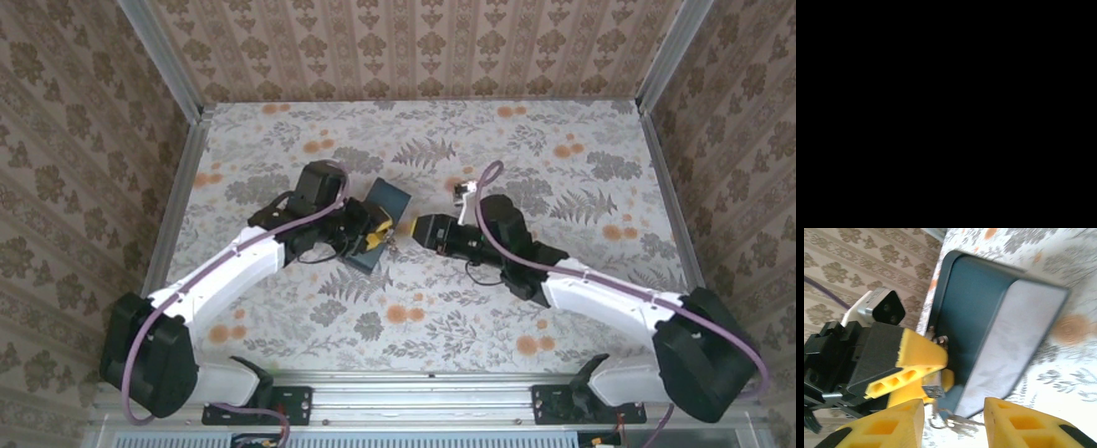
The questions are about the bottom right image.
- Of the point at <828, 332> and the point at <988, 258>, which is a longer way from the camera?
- the point at <988, 258>
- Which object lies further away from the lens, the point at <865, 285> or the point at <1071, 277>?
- the point at <865, 285>
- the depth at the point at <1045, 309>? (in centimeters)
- roughly 17.5 cm
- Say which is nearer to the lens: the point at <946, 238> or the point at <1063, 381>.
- the point at <1063, 381>
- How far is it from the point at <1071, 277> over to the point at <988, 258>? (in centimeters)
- roughly 21.1 cm
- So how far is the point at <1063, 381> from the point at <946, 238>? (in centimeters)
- roughly 62.8 cm
